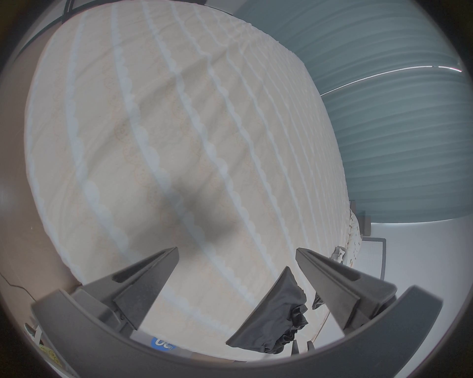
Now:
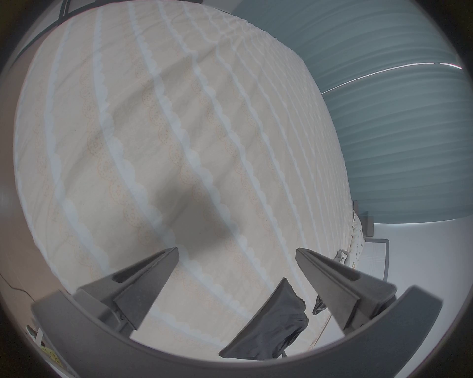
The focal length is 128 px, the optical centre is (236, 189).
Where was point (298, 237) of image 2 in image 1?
[299, 228]
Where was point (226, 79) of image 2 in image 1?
[236, 81]
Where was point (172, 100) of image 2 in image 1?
[191, 97]
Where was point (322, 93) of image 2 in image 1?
[321, 95]
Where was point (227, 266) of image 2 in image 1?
[238, 250]
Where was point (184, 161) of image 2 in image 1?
[203, 151]
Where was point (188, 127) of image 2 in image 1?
[206, 122]
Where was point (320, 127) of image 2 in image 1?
[319, 127]
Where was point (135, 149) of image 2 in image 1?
[160, 138]
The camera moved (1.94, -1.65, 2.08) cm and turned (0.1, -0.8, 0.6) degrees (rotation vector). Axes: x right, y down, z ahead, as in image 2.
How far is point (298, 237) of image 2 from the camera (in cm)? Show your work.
In image 1: (299, 228)
Lens distortion: too large to triangulate
Depth ≈ 29.0 cm
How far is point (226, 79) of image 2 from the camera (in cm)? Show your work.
In image 1: (236, 81)
Lens distortion: too large to triangulate
Depth ≈ 18.9 cm
